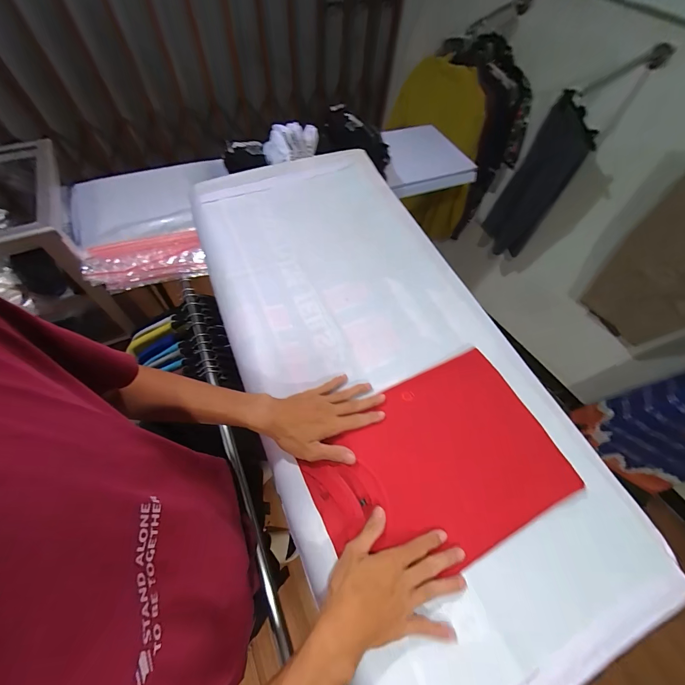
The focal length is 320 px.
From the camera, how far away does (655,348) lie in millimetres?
1221

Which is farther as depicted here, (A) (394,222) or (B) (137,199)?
(B) (137,199)

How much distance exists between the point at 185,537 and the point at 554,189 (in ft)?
4.759

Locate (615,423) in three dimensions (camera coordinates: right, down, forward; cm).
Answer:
(100.6, 29.9, 117.1)

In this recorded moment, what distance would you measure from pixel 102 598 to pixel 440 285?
1.981ft

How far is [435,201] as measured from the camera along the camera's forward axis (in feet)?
4.053

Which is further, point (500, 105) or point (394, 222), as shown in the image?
point (500, 105)

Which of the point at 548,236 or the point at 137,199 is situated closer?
the point at 137,199

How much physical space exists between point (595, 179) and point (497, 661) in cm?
133.6

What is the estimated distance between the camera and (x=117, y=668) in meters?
0.183

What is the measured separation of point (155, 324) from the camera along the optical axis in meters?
0.832

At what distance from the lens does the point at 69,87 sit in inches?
55.31

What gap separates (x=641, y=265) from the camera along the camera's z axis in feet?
3.590

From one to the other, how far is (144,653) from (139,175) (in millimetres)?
1060

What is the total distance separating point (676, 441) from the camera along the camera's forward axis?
3.615 feet

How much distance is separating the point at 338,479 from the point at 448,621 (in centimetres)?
20.6

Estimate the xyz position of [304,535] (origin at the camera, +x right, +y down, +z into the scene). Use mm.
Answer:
(-50, 254, 419)

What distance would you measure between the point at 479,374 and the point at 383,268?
27.4 cm

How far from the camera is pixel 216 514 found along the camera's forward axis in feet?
1.238

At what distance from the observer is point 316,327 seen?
584 millimetres

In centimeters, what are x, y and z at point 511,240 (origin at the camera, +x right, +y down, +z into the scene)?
(74.9, -45.2, 141.2)

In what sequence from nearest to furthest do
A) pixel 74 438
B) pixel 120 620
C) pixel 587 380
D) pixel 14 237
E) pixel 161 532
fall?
pixel 120 620 → pixel 74 438 → pixel 161 532 → pixel 14 237 → pixel 587 380

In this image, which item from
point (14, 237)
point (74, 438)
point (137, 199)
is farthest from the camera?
point (137, 199)
